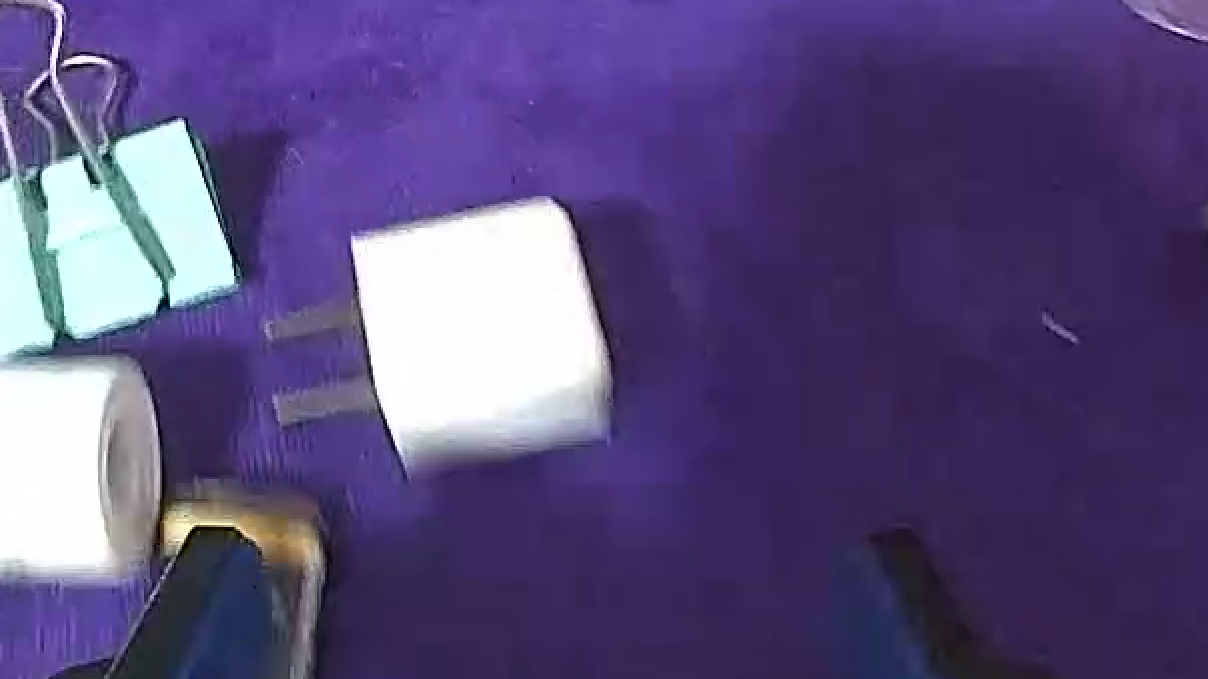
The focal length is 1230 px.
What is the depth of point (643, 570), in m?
0.16
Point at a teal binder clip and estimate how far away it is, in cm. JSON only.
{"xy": [102, 236], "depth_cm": 17.8}
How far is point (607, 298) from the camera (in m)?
0.19
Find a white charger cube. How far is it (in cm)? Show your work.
Position in the image: (480, 308)
Opposite edges: (456, 213), (508, 456)
Size in the image = sqrt((508 - 456)**2 + (456 - 213)**2) = 249 px
Real size ~ 3.3 cm
Distance = focal length * real size / size in the image = 1230 * 3.3 / 249 = 16.3 cm
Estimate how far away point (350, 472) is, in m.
0.17
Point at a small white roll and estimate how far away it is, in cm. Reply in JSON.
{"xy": [14, 472], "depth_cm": 14.5}
